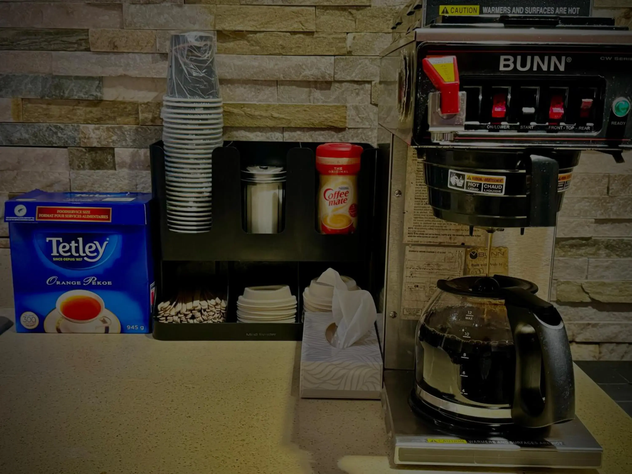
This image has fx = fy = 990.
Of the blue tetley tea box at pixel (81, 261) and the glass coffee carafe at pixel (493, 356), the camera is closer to the glass coffee carafe.
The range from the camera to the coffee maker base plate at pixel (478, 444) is 1.04 metres.
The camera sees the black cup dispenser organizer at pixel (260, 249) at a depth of 1.34 metres.
